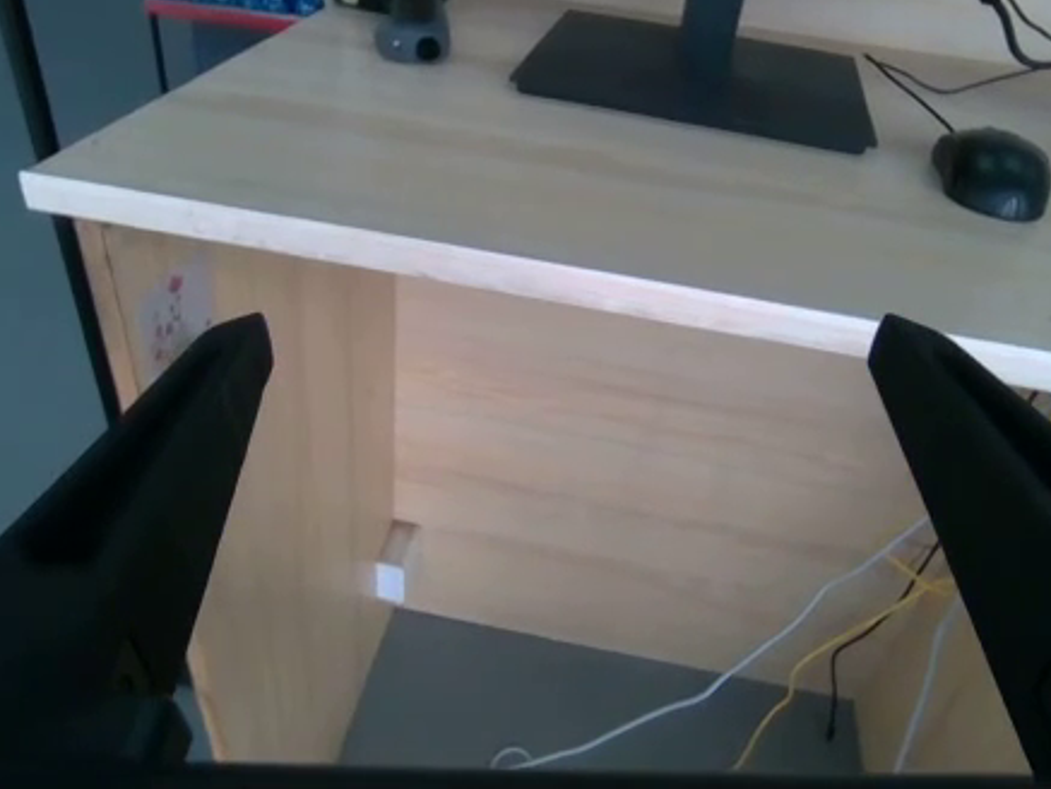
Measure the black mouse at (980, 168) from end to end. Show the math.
Actual size ≈ 6.5 cm
Edge pixels: (934, 155), (1049, 189)
Apparent size = √((1049 − 934)² + (189 − 155)²) = 120 px
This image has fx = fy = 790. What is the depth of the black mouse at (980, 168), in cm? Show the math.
Distance from the camera = focal length × actual size ÷ apparent size = 790 × 6.5 ÷ 120 = 42.8 cm
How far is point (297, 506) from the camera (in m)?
0.746
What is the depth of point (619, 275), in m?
0.324
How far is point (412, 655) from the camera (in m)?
1.191
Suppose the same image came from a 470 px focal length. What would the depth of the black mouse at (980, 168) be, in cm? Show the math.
Distance from the camera = focal length × actual size ÷ apparent size = 470 × 6.5 ÷ 120 = 25.5 cm
